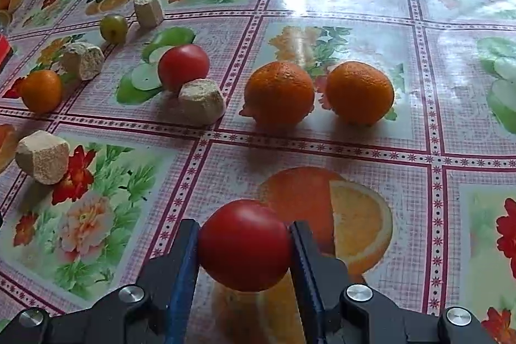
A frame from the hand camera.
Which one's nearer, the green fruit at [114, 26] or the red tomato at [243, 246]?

That would be the red tomato.

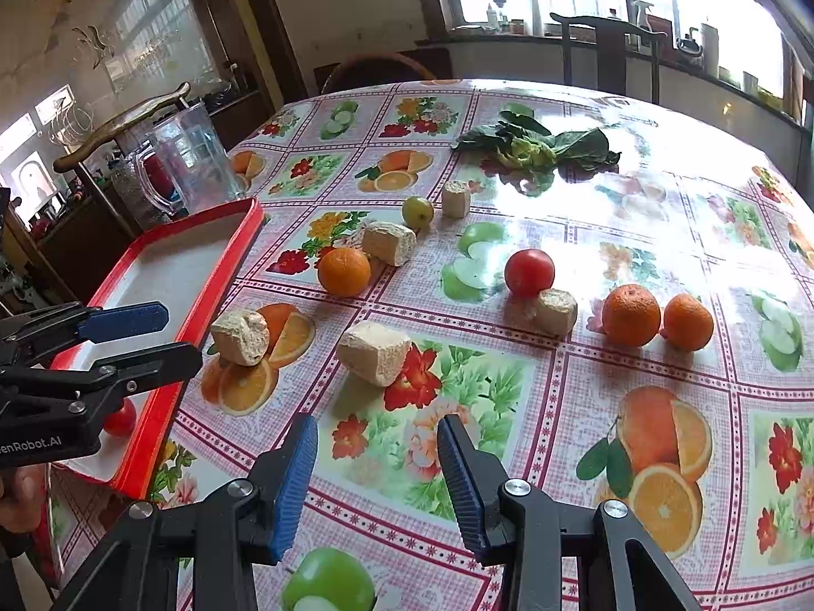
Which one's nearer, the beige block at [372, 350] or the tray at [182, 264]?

That would be the beige block.

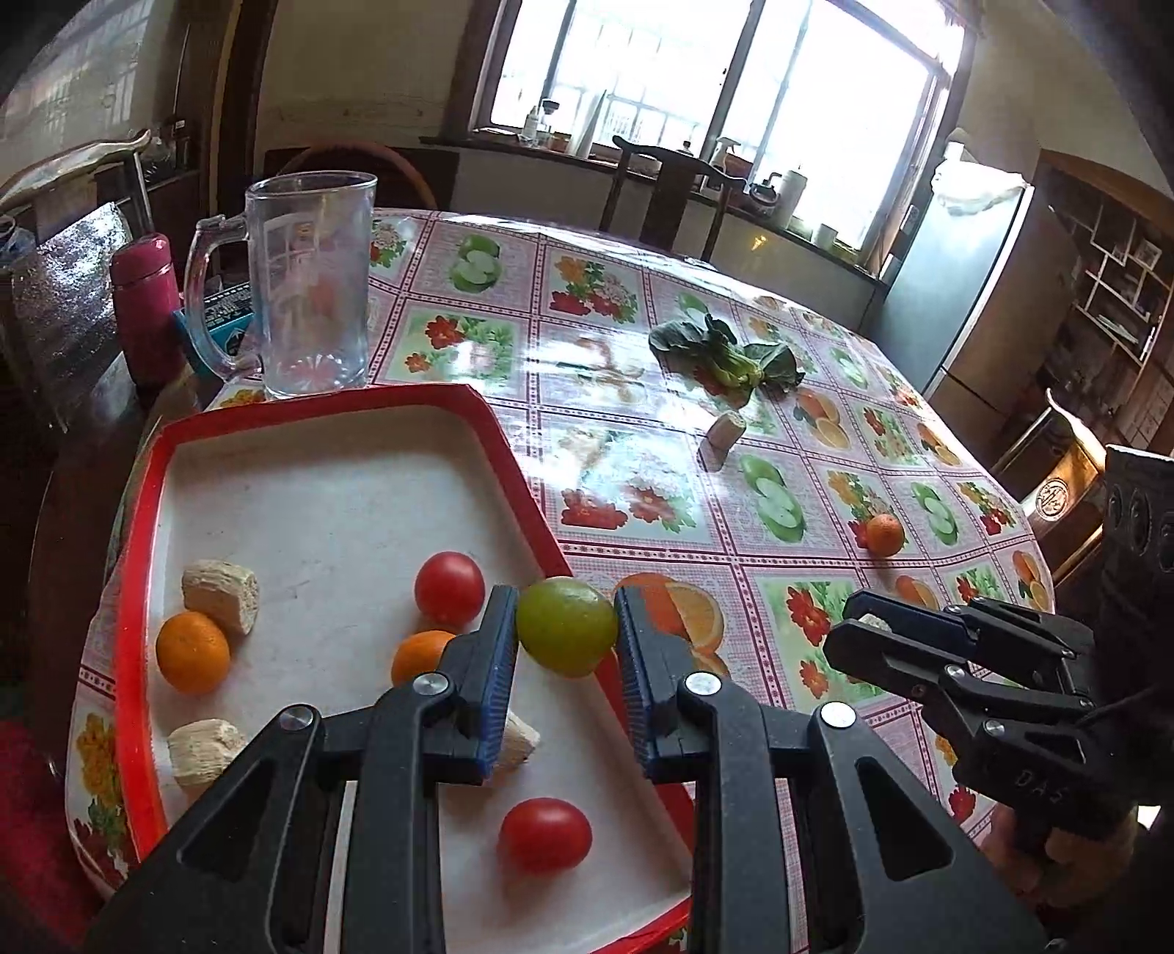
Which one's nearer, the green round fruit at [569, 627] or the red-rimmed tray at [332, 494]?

That would be the green round fruit.

